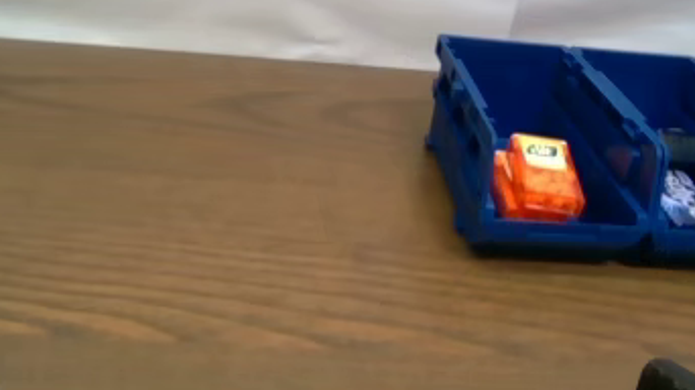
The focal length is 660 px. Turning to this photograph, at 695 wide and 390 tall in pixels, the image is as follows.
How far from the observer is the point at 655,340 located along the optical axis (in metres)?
0.365

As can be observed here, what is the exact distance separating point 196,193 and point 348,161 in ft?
0.382

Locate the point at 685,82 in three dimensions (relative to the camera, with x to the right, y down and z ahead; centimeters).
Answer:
(25.0, -8.4, 50.1)

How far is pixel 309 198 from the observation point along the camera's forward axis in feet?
1.423

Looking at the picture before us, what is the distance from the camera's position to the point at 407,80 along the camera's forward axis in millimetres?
611

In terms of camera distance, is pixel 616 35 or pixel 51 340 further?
pixel 616 35

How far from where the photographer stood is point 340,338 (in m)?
0.338

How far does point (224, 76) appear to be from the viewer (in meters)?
0.569

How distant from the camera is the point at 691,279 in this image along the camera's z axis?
0.414 m

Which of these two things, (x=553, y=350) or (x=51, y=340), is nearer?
(x=51, y=340)

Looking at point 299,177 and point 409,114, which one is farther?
point 409,114

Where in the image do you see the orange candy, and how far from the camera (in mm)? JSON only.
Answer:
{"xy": [539, 177], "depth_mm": 402}

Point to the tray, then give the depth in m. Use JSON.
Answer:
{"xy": [464, 153], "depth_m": 0.412}

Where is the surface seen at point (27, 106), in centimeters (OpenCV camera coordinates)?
(-24.6, -6.8, 48.6)

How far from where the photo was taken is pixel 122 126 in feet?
1.569

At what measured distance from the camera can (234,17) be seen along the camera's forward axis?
1.912ft

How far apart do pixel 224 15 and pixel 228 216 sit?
0.249 m

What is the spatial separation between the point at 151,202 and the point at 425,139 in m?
0.217

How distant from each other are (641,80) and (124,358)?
0.420 meters
